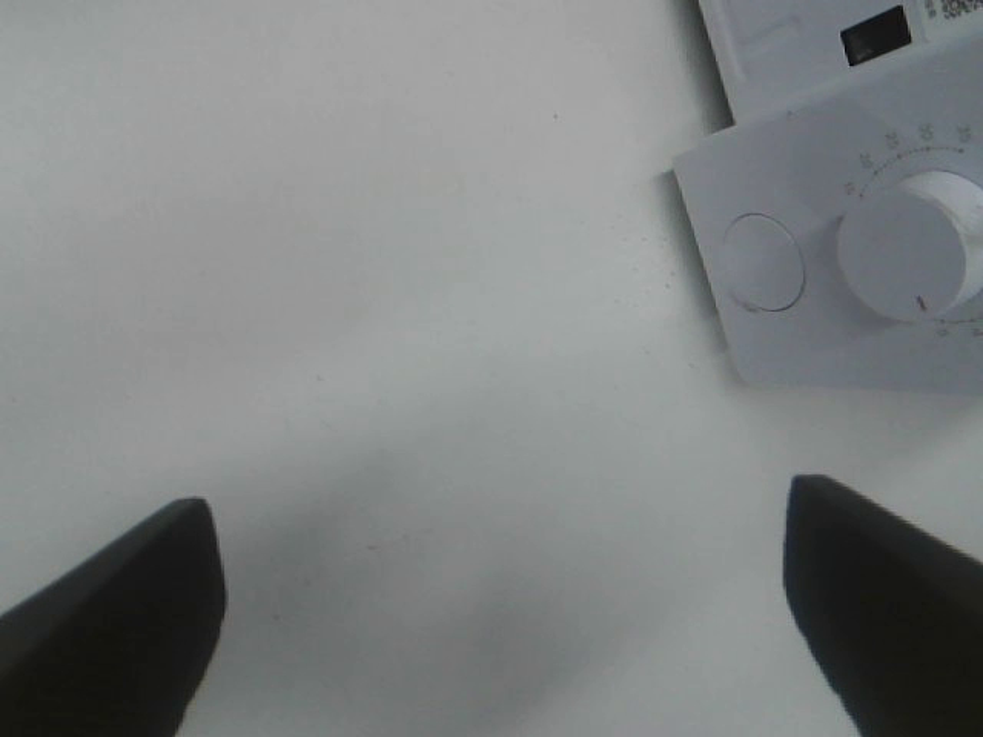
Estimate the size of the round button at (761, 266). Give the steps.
Physical span: about 3.3 cm
Endpoints: (761, 215), (761, 310)
Span in pixels = 310 - 215 = 95 px
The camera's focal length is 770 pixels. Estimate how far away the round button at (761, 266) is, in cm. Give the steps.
Distance from the camera = focal length * physical span / span in pixels = 770 * 3.3 / 95 = 26.7 cm
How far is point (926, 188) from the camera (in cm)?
19.7
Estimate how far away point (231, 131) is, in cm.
22.5
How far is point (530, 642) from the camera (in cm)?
27.0
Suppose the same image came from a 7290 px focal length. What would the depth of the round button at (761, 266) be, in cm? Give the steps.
Distance from the camera = focal length * physical span / span in pixels = 7290 * 3.3 / 95 = 253.2 cm
